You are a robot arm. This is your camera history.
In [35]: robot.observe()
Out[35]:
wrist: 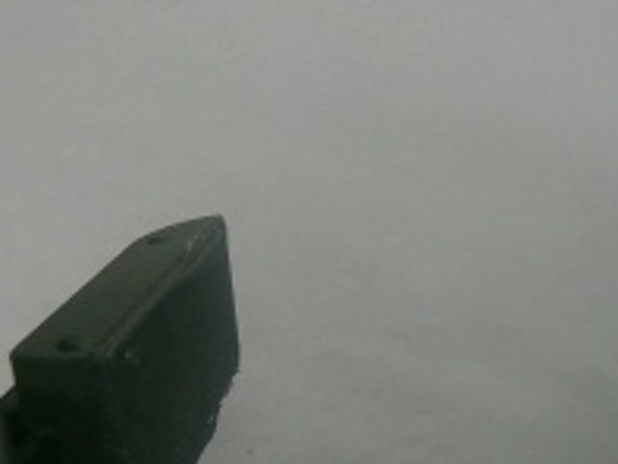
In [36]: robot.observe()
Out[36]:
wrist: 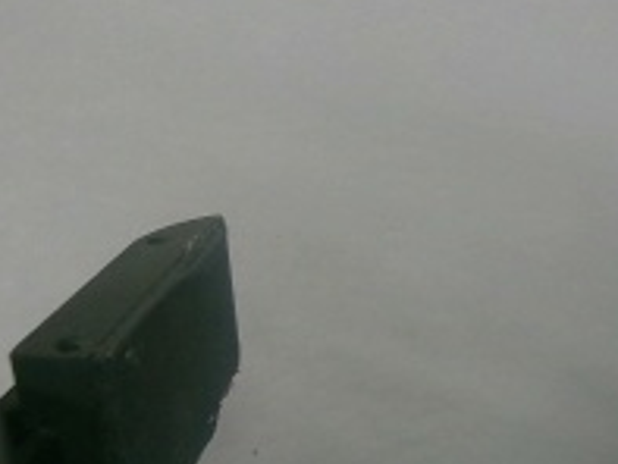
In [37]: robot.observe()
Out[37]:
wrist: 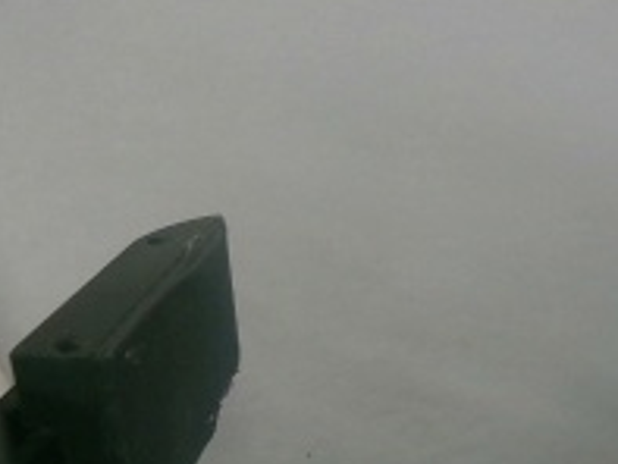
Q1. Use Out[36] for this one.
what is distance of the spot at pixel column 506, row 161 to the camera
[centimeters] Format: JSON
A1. {"result_cm": 14.4}

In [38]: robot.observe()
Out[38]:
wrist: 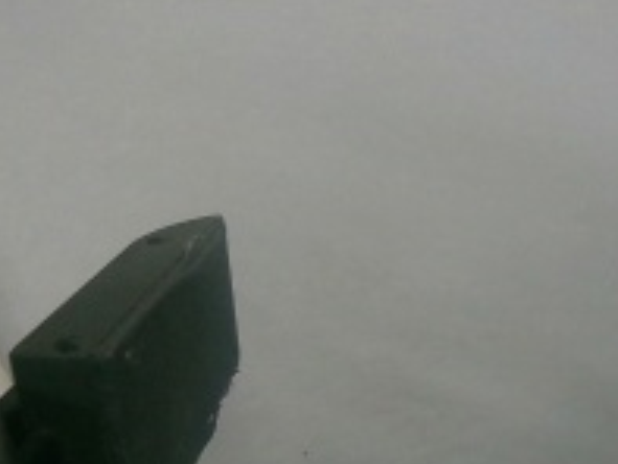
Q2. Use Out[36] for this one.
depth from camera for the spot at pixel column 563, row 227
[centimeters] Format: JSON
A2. {"result_cm": 13.3}

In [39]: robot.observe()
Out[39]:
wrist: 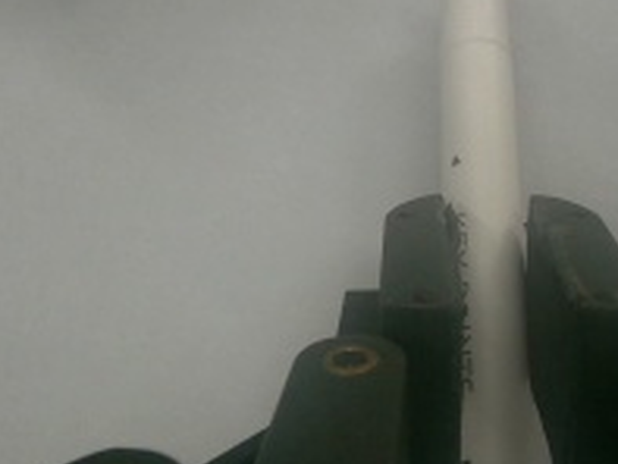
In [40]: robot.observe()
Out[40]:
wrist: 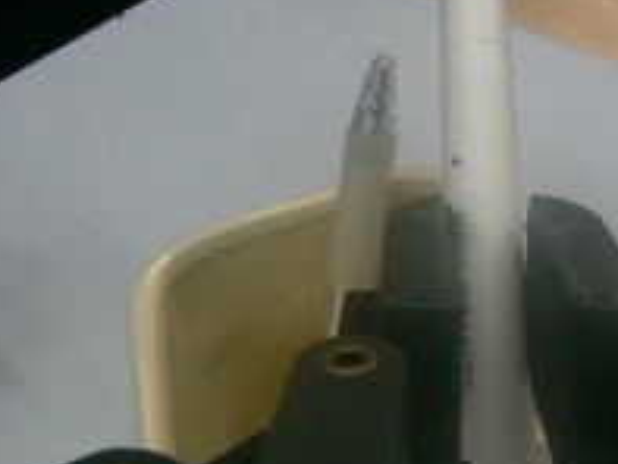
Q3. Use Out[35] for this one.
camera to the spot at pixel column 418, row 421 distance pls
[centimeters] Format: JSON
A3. {"result_cm": 11.8}

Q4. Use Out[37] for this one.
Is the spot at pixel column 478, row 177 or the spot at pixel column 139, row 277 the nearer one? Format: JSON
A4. {"result": "spot at pixel column 139, row 277"}

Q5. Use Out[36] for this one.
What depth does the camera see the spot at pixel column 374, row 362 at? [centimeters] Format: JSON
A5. {"result_cm": 12.4}

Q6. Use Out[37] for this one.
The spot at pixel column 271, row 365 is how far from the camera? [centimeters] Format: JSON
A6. {"result_cm": 12.7}

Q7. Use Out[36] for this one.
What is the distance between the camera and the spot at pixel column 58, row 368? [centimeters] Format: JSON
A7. {"result_cm": 6.9}

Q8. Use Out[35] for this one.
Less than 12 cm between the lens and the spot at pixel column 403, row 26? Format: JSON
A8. {"result": false}

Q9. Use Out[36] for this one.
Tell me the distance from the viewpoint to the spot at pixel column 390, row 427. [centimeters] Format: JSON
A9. {"result_cm": 11.7}

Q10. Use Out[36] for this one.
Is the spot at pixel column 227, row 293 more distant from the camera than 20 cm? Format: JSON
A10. {"result": false}

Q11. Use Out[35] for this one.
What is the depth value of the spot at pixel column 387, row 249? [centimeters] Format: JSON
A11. {"result_cm": 13.9}

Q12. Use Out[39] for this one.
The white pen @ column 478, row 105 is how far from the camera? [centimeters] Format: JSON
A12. {"result_cm": 10.8}

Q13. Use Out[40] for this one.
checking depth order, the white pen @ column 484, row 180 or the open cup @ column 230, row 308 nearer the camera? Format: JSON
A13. {"result": "white pen"}

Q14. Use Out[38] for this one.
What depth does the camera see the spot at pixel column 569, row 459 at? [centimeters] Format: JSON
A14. {"result_cm": 11.0}

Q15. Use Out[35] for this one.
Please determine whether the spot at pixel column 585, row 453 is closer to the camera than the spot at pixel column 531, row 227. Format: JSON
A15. {"result": true}

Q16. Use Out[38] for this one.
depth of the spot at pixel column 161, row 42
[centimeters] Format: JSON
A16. {"result_cm": 18.1}

